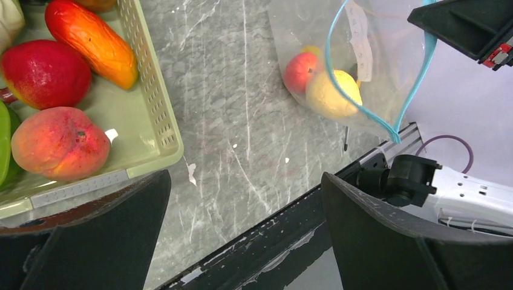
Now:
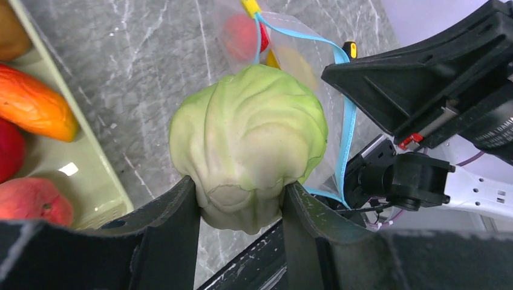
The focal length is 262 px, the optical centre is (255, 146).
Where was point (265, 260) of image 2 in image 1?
[272, 239]
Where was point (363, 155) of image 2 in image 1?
[360, 162]
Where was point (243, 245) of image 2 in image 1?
[254, 221]
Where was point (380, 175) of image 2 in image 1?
[377, 178]
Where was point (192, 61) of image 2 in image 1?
[233, 49]
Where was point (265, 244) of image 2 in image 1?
[274, 224]
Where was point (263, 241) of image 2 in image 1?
[272, 221]
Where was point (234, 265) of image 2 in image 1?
[244, 238]
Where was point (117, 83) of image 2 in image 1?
[171, 51]
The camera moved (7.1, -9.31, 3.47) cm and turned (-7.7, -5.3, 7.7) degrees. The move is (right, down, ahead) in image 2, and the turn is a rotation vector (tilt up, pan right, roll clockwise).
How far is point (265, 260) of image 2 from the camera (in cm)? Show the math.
Match in image 1: (272, 239)
Lens distortion: small
Without the rotation = (272, 239) rotated by (7.7, 5.3, -7.7) degrees = (305, 197)
Shift in y = 197 - 260 = -63 px
Pixels from centre = 197 - 146 = 51 px
Depth = (focal length * move down - pixels from centre * move ahead) / shift = (262 * (-9.31) - 51 * 3.47) / (-63) = (-2439.22 - 176.97) / (-63) = -2616.19 / (-63) = 41.5 cm
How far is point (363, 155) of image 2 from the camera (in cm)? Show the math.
Match in image 1: (360, 162)
Lens distortion: small
Without the rotation = (360, 162) rotated by (7.7, 5.3, -7.7) degrees = (389, 110)
Shift in y = 110 - 155 = -45 px
Pixels from centre = 110 - 146 = -36 px
Depth = (focal length * move down - pixels from centre * move ahead) / shift = (262 * (-9.31) - (-36) * 3.47) / (-45) = (-2439.22 - (-124.92)) / (-45) = -2314.3 / (-45) = 51.4 cm
